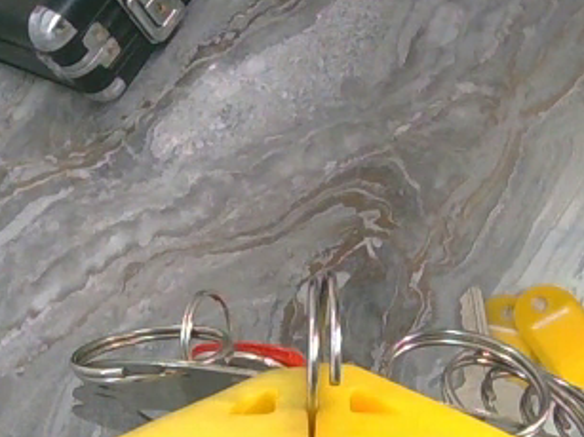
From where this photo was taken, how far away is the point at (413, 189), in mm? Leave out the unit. 294
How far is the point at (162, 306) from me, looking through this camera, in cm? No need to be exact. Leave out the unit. 32
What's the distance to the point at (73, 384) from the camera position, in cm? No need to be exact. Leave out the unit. 31
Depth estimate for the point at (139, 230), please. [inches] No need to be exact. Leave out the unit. 13
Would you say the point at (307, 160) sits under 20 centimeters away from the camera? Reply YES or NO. NO
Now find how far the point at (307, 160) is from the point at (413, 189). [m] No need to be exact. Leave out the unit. 0.05
